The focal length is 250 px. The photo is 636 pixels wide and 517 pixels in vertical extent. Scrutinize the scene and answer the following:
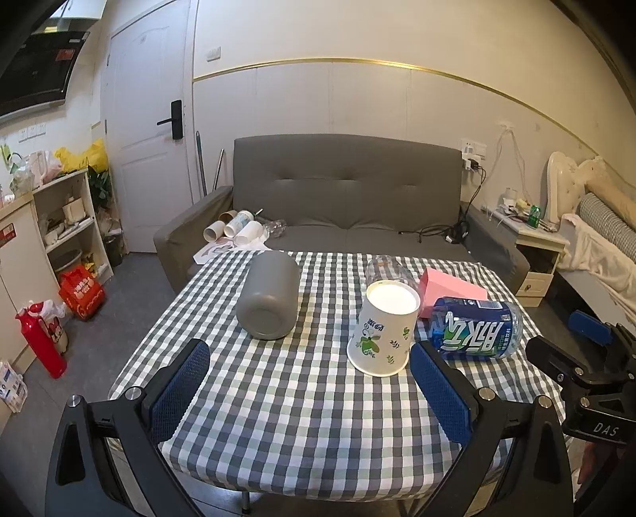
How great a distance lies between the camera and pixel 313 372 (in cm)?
23.9

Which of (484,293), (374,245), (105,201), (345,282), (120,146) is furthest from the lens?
(105,201)

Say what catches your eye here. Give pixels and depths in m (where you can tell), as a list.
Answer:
- clear container (387,271)
- checked tablecloth (278,397): 0.212 m
- grey cup (268,300): 0.251 m
- grey sofa (350,198): 1.102 m

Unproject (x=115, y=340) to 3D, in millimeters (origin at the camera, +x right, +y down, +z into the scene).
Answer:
(-952, 333, 888)

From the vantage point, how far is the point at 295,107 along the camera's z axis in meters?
1.035

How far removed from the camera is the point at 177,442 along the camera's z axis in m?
0.157

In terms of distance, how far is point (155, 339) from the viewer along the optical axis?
264 millimetres

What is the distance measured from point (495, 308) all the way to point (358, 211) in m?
0.959

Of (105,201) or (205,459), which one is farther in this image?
(105,201)

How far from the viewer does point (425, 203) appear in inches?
41.40

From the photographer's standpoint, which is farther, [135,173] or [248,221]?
[135,173]

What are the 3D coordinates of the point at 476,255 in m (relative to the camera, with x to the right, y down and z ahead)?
(0.733, -0.073, 0.893)

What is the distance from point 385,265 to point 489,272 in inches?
9.32

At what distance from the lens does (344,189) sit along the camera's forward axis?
109.0cm

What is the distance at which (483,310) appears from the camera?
21.6 cm

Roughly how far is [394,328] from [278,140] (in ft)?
3.675

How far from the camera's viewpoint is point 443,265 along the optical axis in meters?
0.418

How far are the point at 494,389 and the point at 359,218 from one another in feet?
3.321
